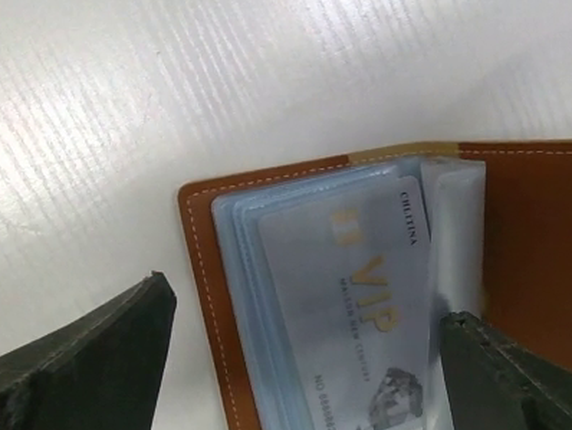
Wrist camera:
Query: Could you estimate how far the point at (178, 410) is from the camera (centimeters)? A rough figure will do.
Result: roughly 20 centimeters
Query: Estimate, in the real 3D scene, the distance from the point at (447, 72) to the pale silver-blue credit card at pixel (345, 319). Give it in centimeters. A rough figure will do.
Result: roughly 9 centimeters
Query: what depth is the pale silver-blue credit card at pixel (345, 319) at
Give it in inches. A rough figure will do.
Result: roughly 7 inches
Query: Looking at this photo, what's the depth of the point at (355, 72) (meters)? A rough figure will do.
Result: roughly 0.18 meters
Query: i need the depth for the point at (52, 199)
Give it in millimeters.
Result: roughly 182 millimeters
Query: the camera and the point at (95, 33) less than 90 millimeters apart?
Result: no
